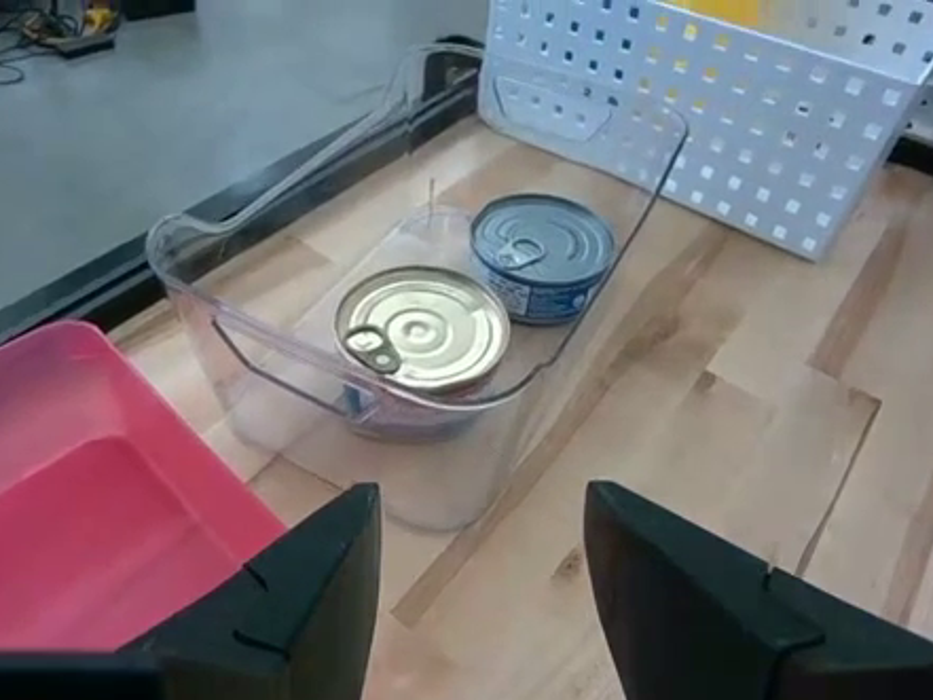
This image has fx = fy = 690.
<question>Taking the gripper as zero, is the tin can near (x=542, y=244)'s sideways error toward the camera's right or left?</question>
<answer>right</answer>
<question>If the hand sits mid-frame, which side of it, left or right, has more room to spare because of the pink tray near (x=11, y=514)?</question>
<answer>right</answer>
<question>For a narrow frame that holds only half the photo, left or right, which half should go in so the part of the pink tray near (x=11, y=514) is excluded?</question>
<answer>right</answer>
